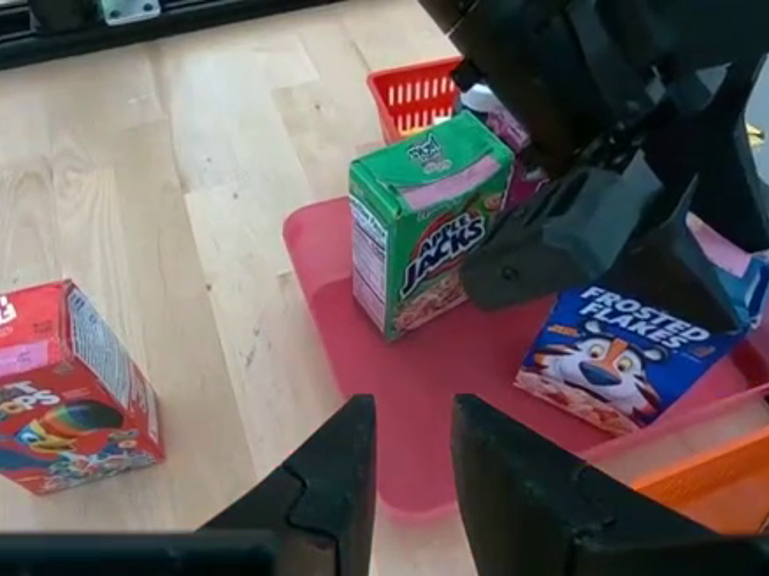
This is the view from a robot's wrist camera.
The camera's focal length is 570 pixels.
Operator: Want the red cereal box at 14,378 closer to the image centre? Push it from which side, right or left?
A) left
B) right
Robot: A)
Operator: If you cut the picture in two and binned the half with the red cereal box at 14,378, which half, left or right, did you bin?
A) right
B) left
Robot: B)
